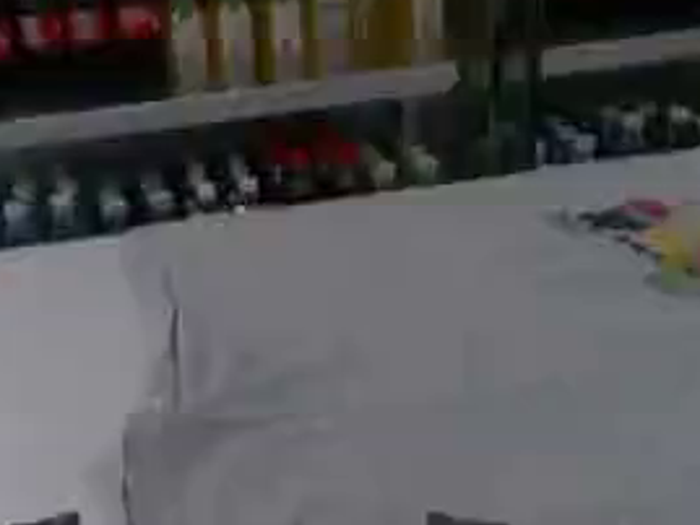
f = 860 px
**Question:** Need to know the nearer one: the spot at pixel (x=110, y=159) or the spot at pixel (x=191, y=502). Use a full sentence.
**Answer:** In the depth comparison of the spot at pixel (x=110, y=159) and the spot at pixel (x=191, y=502), the closer one is the spot at pixel (x=191, y=502).

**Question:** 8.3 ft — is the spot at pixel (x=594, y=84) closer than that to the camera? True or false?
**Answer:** True.

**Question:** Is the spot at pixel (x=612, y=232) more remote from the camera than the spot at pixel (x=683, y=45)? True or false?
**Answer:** False.

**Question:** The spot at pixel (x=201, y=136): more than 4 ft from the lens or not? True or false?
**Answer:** True.

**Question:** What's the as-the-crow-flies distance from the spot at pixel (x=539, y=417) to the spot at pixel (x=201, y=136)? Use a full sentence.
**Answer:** The straight-line distance between the spot at pixel (x=539, y=417) and the spot at pixel (x=201, y=136) is 4.2 ft.

